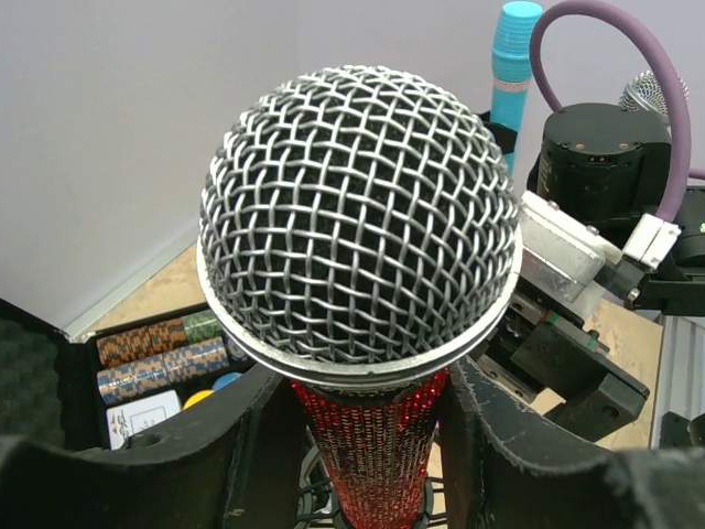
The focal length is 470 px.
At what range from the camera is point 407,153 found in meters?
0.07

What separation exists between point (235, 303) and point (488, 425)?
46 mm

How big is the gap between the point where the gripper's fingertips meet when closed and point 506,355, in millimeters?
158

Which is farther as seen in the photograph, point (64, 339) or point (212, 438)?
point (64, 339)

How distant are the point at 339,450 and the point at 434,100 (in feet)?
0.24

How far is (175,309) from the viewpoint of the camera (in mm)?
663

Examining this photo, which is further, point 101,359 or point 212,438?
point 101,359

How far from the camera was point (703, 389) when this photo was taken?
2.102 ft

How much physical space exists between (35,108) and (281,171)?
1.773ft

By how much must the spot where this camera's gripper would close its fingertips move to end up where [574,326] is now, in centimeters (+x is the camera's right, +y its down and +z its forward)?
(10.4, 0.5, 7.7)

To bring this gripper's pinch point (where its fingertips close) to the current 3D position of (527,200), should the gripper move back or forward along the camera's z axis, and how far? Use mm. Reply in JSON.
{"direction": "forward", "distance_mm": 51}

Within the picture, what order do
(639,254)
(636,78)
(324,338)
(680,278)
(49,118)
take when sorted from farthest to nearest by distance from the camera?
(49,118) → (636,78) → (680,278) → (639,254) → (324,338)

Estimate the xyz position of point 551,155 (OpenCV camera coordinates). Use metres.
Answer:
(0.110, -0.060, 0.251)

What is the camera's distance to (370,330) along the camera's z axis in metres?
0.07

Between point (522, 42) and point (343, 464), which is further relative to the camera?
point (522, 42)

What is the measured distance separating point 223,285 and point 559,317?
197mm

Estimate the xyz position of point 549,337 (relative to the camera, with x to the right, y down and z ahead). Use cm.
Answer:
(9.9, 3.7, 22.9)

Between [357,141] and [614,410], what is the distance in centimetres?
21.2

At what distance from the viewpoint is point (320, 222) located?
0.07 m

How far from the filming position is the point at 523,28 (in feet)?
1.32

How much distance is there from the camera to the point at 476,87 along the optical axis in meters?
0.68

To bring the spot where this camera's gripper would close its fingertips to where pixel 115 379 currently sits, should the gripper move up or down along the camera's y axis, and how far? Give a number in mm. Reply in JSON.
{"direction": "down", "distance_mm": 100}

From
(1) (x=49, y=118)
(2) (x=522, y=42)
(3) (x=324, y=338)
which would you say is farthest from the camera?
(1) (x=49, y=118)

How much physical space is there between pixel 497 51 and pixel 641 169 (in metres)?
0.24

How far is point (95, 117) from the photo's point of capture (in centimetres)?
55.2

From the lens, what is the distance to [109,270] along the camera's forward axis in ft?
2.19

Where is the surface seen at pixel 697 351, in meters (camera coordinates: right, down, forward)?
(0.542, 0.136, 0.687)
